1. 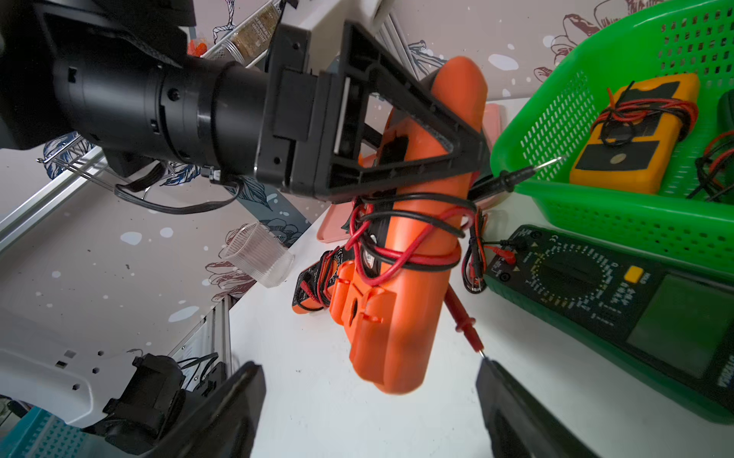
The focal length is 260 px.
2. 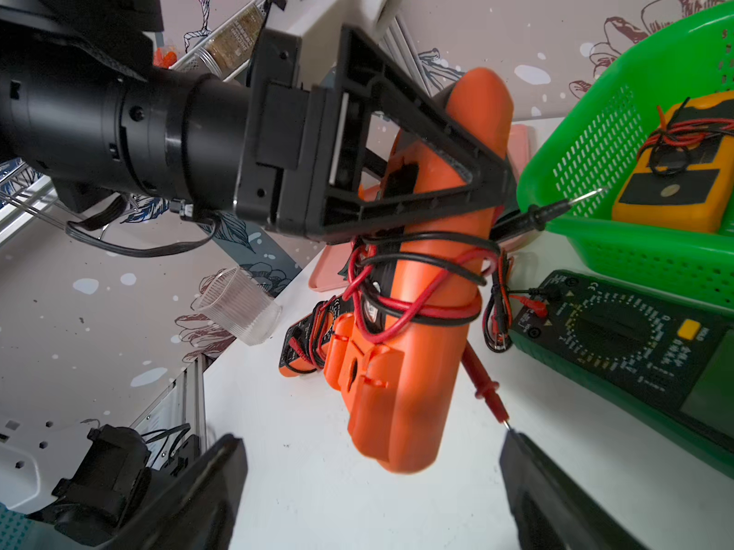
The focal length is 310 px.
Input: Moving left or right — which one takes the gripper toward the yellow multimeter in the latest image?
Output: right
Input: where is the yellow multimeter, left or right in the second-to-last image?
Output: right
